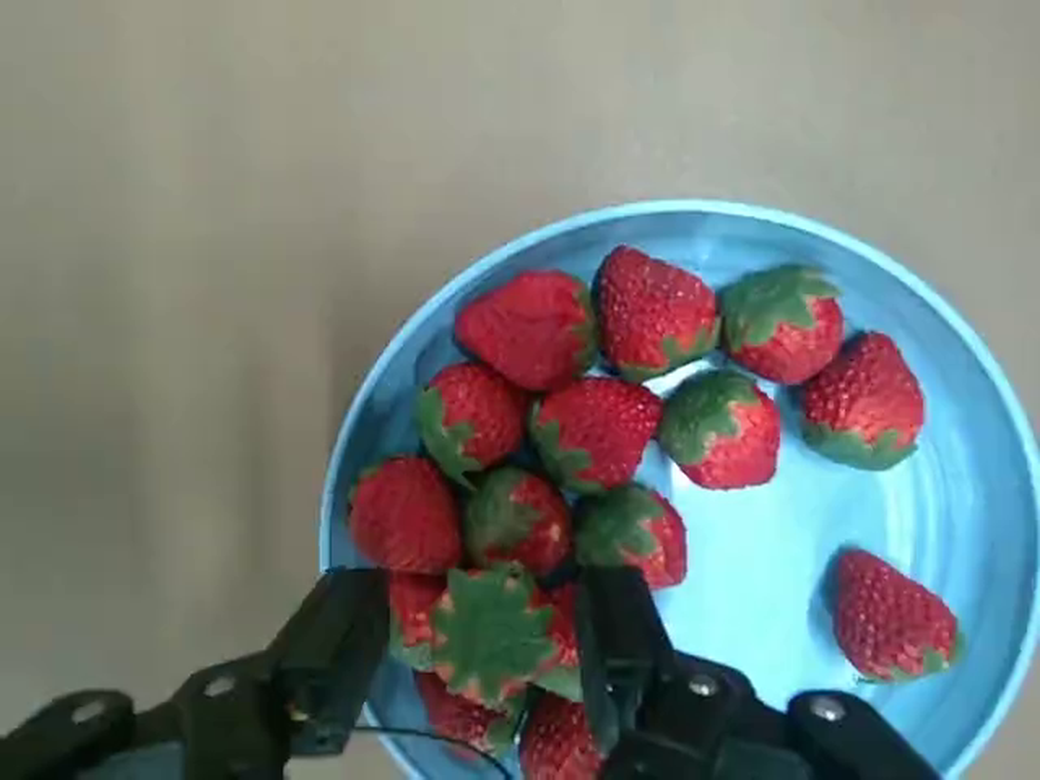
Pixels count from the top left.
Tell me if the dark red strawberries at column 610, row 426 would slide into a 0.02 meters opening without touching the sides. Reply YES or NO. NO
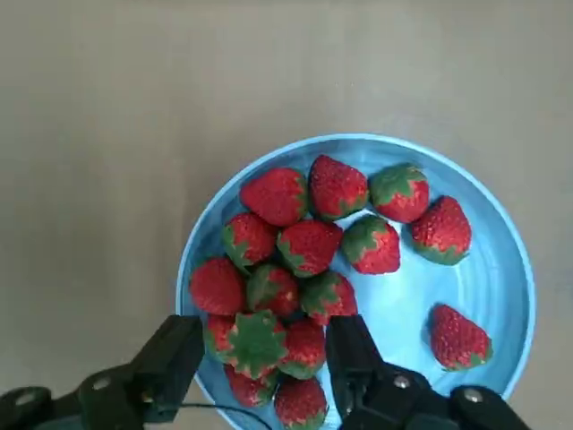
Tell me if the dark red strawberry at column 303, row 260 would slide into a 0.02 meters opening without touching the sides. Reply YES or NO. NO
